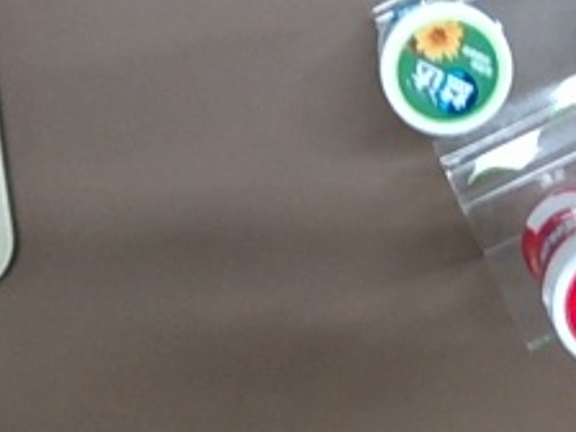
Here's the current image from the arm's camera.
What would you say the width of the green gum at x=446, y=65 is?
around 5.6 cm
